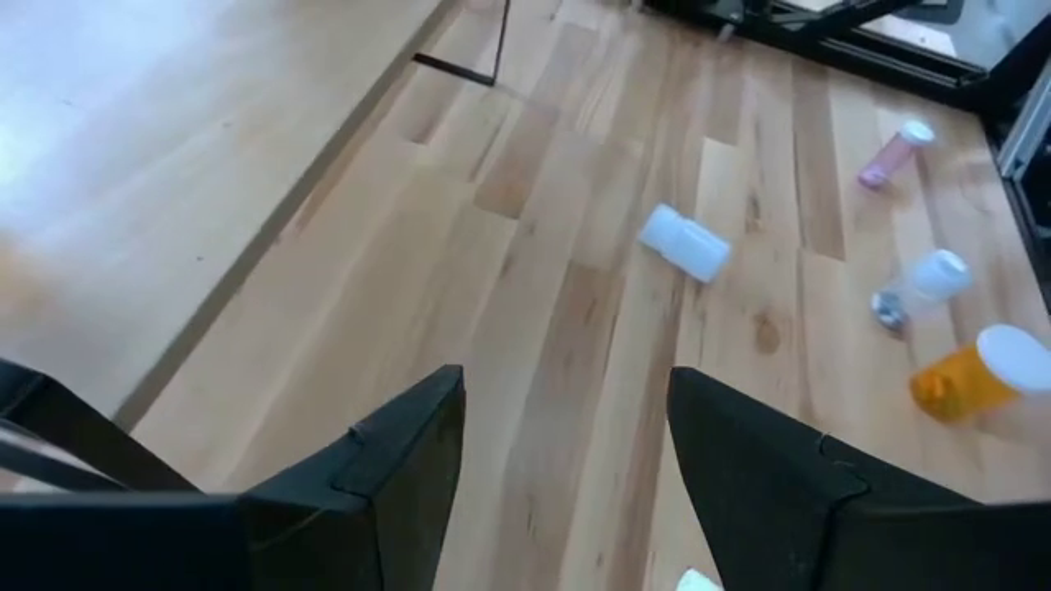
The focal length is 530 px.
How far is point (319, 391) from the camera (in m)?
0.304
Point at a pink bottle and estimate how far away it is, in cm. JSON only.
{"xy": [913, 137], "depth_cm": 44.9}
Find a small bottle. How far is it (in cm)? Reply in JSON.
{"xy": [936, 278], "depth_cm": 36.8}
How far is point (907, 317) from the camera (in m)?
0.407
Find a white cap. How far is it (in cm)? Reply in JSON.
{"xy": [1015, 358], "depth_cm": 32.4}
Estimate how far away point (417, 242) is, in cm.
37.2
